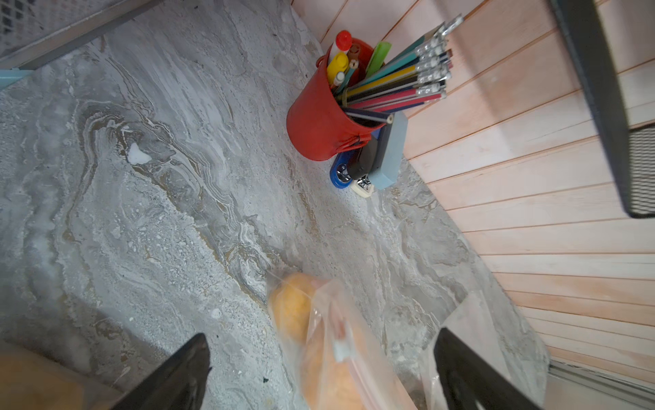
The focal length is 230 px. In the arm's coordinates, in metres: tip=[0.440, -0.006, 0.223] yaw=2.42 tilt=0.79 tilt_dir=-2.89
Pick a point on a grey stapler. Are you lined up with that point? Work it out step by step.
Grey stapler: pixel (387, 152)
Going straight down, the gripper lands at: (235, 281)
Gap right in the picture ≈ 0.185 m
Gap up in the picture ≈ 0.162 m
Picture right, in the arm's axes = (cos(yaw), sin(yaw)) = (cos(2.42), sin(2.42)) = (-0.751, 0.661)
Picture up, in the arm's axes = (-sin(yaw), cos(yaw)) = (-0.661, -0.751)
Move = gap right × picture right + gap up × picture up = 0.185 × (-0.751, 0.661) + 0.162 × (-0.661, -0.751) = (-0.246, 0.001) m
Target = tip + move = (0.440, -0.006) + (-0.246, 0.001) = (0.194, -0.005) m
Length of the move = √((-0.246)² + 0.001²) = 0.246 m
Lined up (within 0.02 m)? 0.246 ≥ 0.02, so no
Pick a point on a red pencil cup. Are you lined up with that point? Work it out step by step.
Red pencil cup: pixel (319, 121)
Going straight down, the gripper lands at: (235, 281)
Gap right in the picture ≈ 0.067 m
Gap up in the picture ≈ 0.167 m
Picture right, in the arm's axes = (cos(yaw), sin(yaw)) = (cos(2.42), sin(2.42)) = (-0.751, 0.661)
Picture up, in the arm's axes = (-sin(yaw), cos(yaw)) = (-0.661, -0.751)
Move = gap right × picture right + gap up × picture up = 0.067 × (-0.751, 0.661) + 0.167 × (-0.661, -0.751) = (-0.161, -0.081) m
Target = tip + move = (0.440, -0.006) + (-0.161, -0.081) = (0.279, -0.087) m
Length of the move = √((-0.161)² + (-0.081)²) = 0.180 m
Lined up (within 0.02 m)? 0.180 ≥ 0.02, so no
